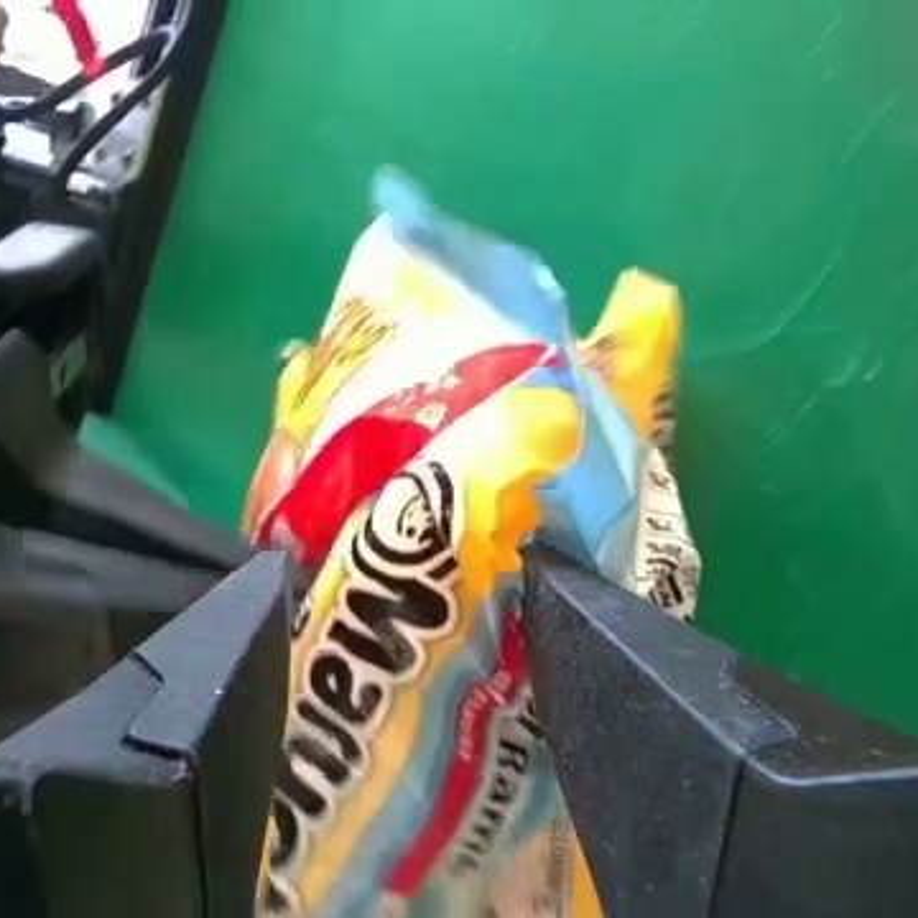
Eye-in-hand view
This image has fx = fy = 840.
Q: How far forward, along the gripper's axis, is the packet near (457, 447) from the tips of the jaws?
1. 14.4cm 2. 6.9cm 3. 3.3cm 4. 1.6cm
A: 4.
